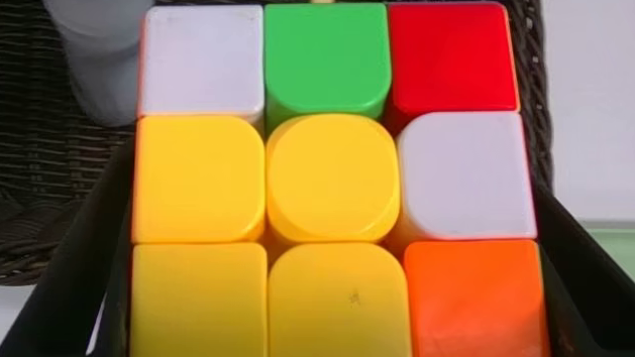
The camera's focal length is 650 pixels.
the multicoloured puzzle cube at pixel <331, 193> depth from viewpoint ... 9.9 centimetres
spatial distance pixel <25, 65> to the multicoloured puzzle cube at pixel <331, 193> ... 29.5 centimetres
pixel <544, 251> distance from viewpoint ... 10.5 centimetres
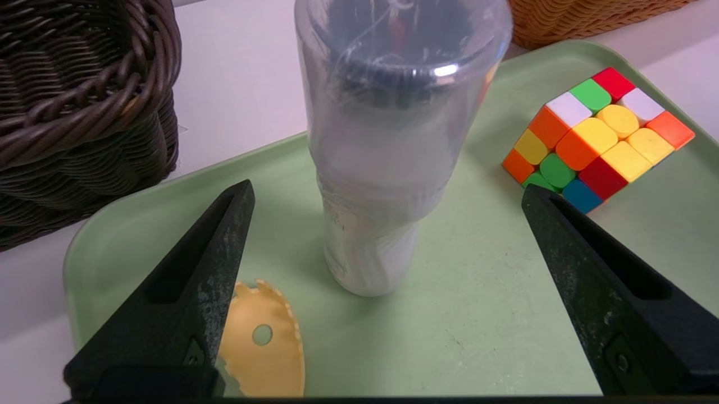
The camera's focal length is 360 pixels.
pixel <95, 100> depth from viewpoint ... 12.0 centimetres
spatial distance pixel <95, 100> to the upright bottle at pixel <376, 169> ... 10.4 centimetres
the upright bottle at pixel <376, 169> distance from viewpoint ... 7.9 centimetres
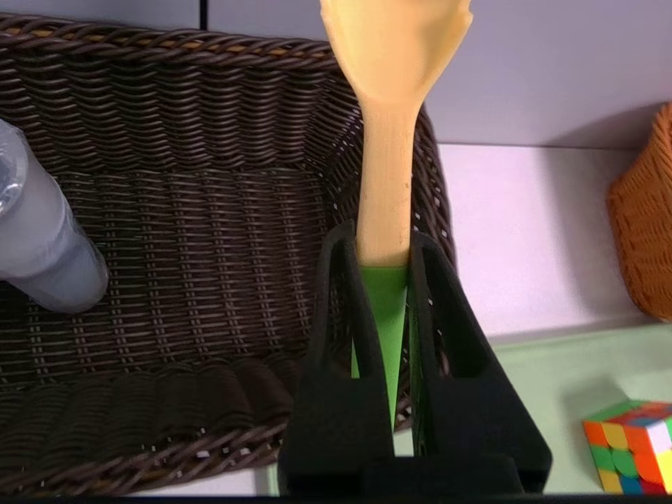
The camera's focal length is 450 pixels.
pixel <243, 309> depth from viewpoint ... 28.7 centimetres
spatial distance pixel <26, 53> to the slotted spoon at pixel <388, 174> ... 18.6 centimetres
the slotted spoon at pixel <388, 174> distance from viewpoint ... 11.3 centimetres
